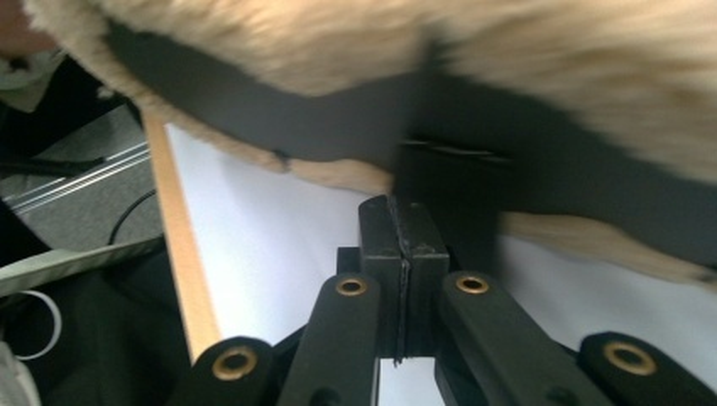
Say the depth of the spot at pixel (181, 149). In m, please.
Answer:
Depth: 0.22 m.
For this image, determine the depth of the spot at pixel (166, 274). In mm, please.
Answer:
271 mm or so.
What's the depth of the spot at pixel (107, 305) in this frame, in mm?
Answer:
228 mm.
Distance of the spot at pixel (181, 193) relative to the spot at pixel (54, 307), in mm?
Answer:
It's about 116 mm.
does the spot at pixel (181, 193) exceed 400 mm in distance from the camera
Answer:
No.
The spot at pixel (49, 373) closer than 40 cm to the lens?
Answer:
Yes.
